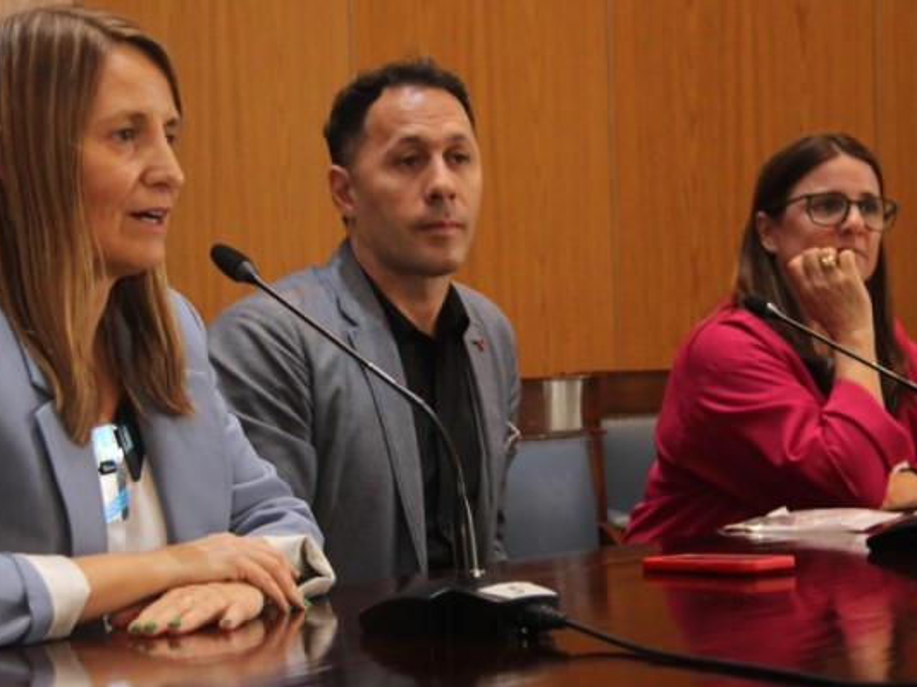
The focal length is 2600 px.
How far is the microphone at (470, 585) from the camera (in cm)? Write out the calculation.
Opposite edges: (219, 244), (476, 635)
Actual size across the view ≈ 37.6 cm
Size in the image = √((476 − 219)² + (635 − 244)²) = 468 px
Depth = focal length × actual size / size in the image = 2600 × 37.6 / 468 = 208.9 cm
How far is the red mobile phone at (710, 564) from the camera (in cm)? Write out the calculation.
Opposite edges: (642, 563), (795, 563)
Actual size across the view ≈ 13.9 cm
Size in the image = 795 − 642 = 153 px
Depth = focal length × actual size / size in the image = 2600 × 13.9 / 153 = 236.2 cm
